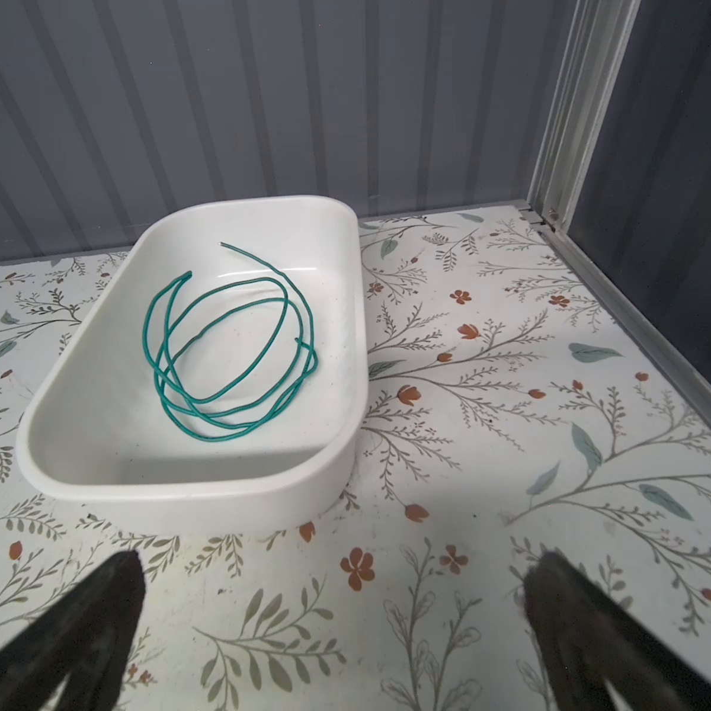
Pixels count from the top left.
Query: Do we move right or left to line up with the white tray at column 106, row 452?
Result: The white tray at column 106, row 452? left.
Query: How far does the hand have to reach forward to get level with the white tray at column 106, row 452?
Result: 12 cm.
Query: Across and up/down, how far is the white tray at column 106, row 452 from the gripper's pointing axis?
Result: Move the gripper 13 cm to the left and 7 cm down.
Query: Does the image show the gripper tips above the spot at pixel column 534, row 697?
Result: Yes.
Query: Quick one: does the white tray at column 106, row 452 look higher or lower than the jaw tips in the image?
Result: The white tray at column 106, row 452 is higher in the image.
